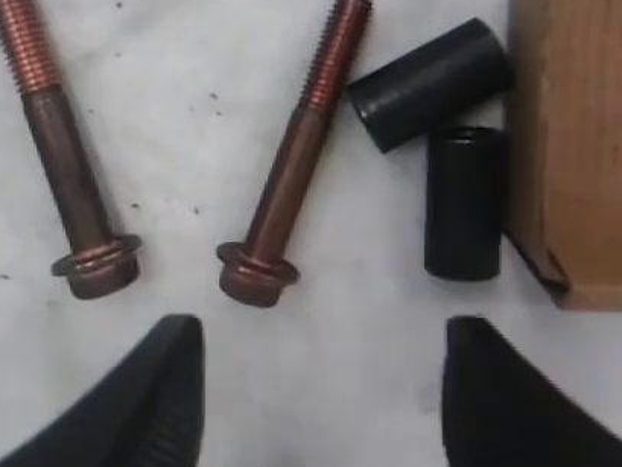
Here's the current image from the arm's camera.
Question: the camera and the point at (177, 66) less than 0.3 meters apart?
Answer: yes

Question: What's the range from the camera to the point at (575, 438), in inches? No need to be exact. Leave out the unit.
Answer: 3

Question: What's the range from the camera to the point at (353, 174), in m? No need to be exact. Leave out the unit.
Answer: 0.18

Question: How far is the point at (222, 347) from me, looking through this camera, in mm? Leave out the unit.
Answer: 197

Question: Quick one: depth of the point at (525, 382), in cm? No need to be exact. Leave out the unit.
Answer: 10

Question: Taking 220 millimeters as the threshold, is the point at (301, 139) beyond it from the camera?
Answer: no

